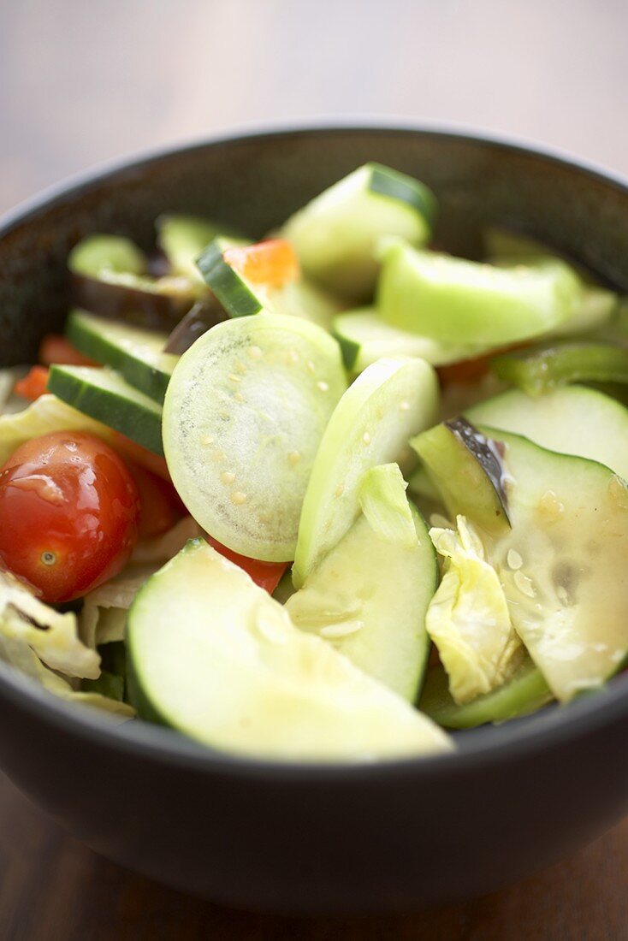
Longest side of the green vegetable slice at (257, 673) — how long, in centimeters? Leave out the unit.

5.7

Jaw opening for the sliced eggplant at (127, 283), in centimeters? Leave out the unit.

1.7

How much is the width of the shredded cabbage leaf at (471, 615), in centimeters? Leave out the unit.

1.5

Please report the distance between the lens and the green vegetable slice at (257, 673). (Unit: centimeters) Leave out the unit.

25.1

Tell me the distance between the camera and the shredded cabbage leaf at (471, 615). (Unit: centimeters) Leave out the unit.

27.2

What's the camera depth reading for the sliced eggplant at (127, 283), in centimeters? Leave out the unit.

34.7

